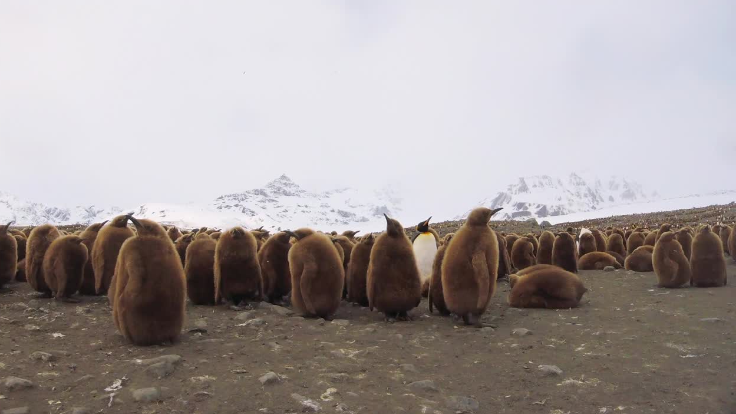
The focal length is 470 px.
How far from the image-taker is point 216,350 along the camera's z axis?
485 cm

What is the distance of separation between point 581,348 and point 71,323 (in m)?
6.08

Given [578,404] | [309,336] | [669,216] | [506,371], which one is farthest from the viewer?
[669,216]

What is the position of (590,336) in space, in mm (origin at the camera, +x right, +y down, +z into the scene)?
(2744, 1600, 5781)

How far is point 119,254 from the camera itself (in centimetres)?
489

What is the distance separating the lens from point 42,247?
771 cm

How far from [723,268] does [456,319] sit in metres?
5.71

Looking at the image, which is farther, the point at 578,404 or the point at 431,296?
the point at 431,296

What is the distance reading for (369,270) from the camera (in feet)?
22.8

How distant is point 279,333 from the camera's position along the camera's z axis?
5.73 meters

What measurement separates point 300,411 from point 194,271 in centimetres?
463

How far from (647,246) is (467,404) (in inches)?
412

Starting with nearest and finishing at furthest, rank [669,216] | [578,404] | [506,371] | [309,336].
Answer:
[578,404] < [506,371] < [309,336] < [669,216]

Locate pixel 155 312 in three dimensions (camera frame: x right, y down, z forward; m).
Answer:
(-2.17, 1.08, 4.79)

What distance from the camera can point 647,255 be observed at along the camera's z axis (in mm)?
11665

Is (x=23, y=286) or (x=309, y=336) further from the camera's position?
(x=23, y=286)

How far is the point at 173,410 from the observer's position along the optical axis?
11.0 ft

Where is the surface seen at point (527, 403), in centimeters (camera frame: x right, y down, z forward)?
(130, 161, 383)

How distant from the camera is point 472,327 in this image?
640cm

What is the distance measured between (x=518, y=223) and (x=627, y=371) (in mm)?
36009

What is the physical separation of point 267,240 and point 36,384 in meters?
4.72

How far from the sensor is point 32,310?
625cm

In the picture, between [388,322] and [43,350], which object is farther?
[388,322]
